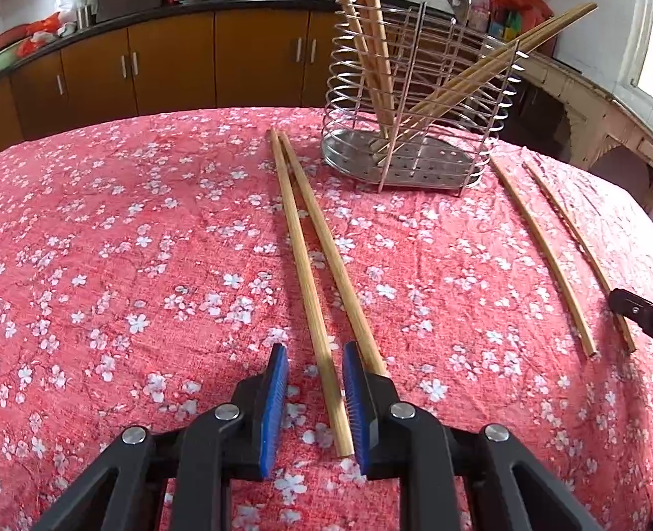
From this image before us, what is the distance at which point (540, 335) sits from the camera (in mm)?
154

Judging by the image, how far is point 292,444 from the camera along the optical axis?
105 millimetres

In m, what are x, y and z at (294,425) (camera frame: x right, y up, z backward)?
(-0.012, -0.063, -0.110)

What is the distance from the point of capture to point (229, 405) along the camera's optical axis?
0.077 meters

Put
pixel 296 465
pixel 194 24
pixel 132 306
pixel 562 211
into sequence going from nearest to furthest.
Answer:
1. pixel 296 465
2. pixel 132 306
3. pixel 562 211
4. pixel 194 24

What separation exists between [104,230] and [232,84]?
124.0 cm

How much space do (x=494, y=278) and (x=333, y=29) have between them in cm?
126.7

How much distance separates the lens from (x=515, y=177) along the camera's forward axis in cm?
29.4

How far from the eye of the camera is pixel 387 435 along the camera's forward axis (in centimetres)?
7.1

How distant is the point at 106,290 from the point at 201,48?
4.203ft

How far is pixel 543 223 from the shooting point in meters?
0.241

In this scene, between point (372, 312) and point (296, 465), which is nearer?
point (296, 465)

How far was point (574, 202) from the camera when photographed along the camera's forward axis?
11.57 inches

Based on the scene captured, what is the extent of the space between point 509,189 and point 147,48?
1.380 metres

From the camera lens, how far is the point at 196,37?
0.916 meters

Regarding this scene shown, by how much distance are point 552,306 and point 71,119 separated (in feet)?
5.832

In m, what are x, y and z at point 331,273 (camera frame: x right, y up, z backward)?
(0.003, -0.004, -0.165)

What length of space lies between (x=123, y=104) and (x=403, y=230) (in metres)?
1.467

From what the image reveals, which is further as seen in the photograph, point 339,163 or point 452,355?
point 339,163

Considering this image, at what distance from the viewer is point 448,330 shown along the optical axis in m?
0.149

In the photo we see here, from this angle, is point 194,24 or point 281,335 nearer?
point 281,335

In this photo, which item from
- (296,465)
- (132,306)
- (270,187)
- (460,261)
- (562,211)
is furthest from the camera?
(562,211)

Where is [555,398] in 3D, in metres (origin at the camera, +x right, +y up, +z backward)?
(0.128, -0.072, -0.126)
